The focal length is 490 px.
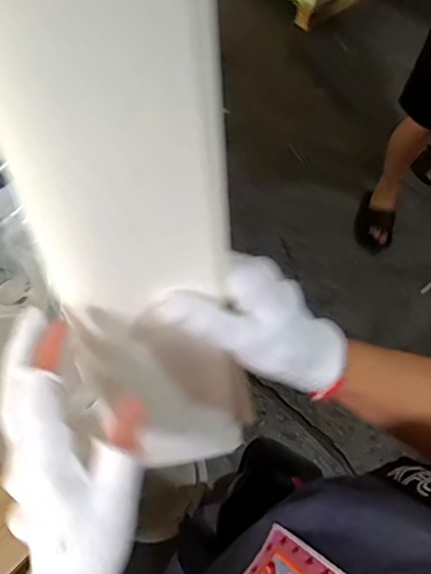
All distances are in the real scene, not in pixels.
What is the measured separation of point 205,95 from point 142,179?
0.057m

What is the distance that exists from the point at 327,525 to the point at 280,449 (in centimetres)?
50.1

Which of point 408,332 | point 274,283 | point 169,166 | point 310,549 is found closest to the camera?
point 169,166

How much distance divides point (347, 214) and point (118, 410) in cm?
166.8

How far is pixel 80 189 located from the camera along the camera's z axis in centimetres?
27.3

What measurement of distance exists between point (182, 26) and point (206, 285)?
15.4 cm

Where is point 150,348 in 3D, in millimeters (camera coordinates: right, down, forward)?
(-47, 44, 349)

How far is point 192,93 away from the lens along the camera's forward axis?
0.238 m

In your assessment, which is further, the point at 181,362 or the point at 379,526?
the point at 181,362

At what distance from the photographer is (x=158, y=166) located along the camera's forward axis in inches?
10.34

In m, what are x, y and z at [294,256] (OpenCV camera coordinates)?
(0.327, -0.129, 2.067)

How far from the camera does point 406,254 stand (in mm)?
1887

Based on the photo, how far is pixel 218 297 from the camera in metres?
0.328

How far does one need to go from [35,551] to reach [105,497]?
0.193ft

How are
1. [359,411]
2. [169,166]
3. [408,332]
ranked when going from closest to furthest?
[169,166]
[359,411]
[408,332]

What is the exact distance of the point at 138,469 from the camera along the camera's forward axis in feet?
0.913

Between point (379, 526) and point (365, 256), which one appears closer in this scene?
point (379, 526)

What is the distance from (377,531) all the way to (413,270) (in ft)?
5.748

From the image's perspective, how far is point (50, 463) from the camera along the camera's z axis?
27.0cm

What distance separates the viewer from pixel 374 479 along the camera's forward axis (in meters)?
0.340

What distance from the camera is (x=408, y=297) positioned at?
5.670 ft

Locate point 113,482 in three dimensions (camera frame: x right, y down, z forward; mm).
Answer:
(-56, 108, 273)

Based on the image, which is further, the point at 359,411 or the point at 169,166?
the point at 359,411
